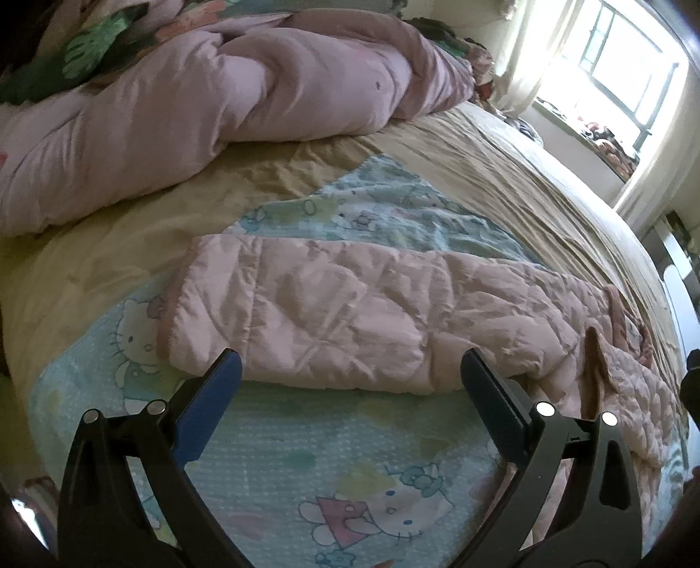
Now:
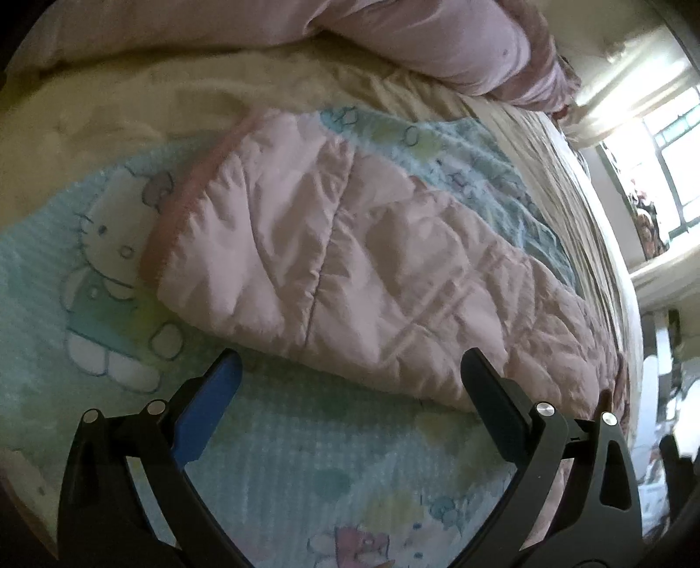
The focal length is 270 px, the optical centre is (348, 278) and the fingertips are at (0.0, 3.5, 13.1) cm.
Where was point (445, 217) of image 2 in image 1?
[338, 260]
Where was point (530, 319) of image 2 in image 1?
[446, 304]
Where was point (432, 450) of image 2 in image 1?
[383, 428]
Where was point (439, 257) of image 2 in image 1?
[332, 291]
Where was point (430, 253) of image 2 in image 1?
[323, 292]
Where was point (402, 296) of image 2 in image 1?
[307, 326]
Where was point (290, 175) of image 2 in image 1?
[223, 277]
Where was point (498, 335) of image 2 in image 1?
[406, 328]
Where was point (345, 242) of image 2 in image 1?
[262, 305]
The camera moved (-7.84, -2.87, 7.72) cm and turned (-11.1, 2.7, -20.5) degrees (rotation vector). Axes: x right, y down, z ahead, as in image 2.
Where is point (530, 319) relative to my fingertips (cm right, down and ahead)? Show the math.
In image 1: (446, 304)
Lens distortion: too large to triangulate
Depth ~ 20.3 cm
Right of the camera ~ 16.5 cm
Down from the camera ~ 3.7 cm
From the fingertips = (right, down, depth) - fingertips = (16.5, 3.7, 20.3) - (0.0, 3.5, 13.1) = (16.5, 0.2, 7.2) cm
Would the fingertips close on that exact spot? no
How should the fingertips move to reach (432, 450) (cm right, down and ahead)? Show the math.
In image 1: (383, 428)
Lens distortion: too large to triangulate
Depth ~ 14.8 cm
Right of the camera ~ 5.7 cm
Down from the camera ~ 11.6 cm
From the fingertips = (right, down, depth) - fingertips = (5.7, 11.6, 14.8) - (0.0, 3.5, 13.1) = (5.7, 8.1, 1.7) cm
Would the fingertips close on that exact spot? no
